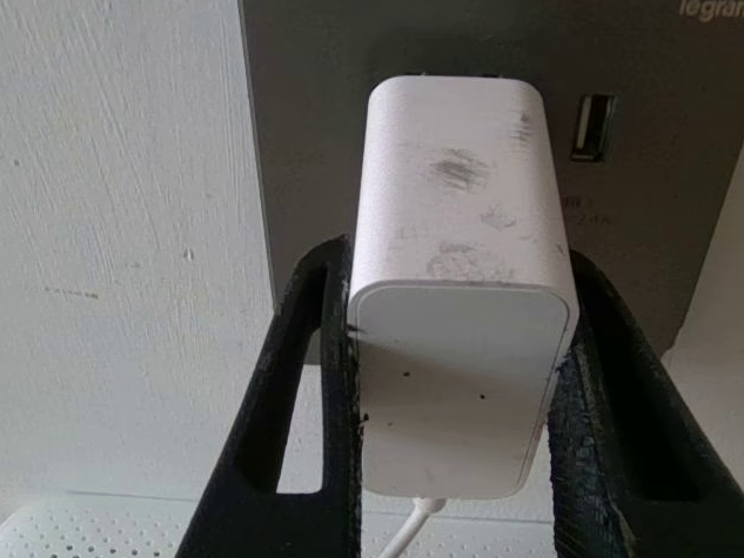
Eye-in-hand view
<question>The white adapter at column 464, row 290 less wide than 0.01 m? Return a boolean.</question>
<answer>false</answer>
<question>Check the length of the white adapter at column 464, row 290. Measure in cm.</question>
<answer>The estimate for the length of the white adapter at column 464, row 290 is 7.2 cm.</answer>
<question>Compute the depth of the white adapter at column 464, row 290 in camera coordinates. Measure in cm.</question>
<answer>The white adapter at column 464, row 290 is at a depth of 9.9 cm.</answer>
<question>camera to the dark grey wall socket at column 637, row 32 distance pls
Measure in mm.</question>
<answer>The dark grey wall socket at column 637, row 32 lies at roughly 123 mm from the camera.</answer>
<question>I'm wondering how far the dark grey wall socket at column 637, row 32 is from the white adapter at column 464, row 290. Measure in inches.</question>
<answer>The distance separating the white adapter at column 464, row 290 and the dark grey wall socket at column 637, row 32 is roughly 2.3 in.</answer>
